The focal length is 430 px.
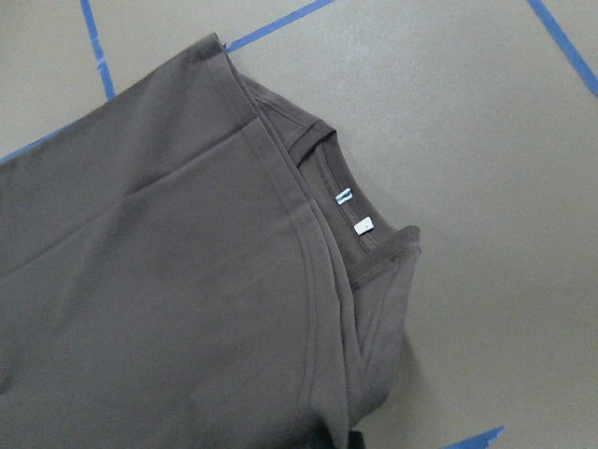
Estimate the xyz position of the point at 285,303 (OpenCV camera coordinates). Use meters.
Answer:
(-0.011, 0.062, 0.333)

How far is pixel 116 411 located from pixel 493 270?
309 mm

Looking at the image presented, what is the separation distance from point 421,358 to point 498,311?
6.5 centimetres

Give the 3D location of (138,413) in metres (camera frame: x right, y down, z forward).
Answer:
(-0.124, 0.147, 0.332)

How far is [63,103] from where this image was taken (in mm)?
460

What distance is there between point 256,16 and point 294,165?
0.174 meters

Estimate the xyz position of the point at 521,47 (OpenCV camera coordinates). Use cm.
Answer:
(18.7, -14.8, 36.3)

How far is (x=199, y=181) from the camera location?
0.383 meters

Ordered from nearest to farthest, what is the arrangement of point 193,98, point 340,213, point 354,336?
point 354,336, point 340,213, point 193,98

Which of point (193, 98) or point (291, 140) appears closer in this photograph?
point (291, 140)

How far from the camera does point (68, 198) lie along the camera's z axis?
16.20 inches

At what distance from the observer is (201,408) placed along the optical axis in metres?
0.321

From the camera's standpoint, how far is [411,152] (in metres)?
0.362

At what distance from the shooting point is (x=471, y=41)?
1.229 feet

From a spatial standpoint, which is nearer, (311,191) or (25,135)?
(311,191)

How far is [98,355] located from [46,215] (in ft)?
0.499

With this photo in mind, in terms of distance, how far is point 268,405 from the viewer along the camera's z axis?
0.991ft

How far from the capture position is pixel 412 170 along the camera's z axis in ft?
1.172

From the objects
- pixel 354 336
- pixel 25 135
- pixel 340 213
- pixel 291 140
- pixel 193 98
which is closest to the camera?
pixel 354 336

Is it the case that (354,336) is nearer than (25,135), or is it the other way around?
(354,336)

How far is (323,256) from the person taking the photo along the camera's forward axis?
0.332 m

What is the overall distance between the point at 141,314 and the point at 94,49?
1.000 feet

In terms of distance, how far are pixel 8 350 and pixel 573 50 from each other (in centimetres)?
53.9
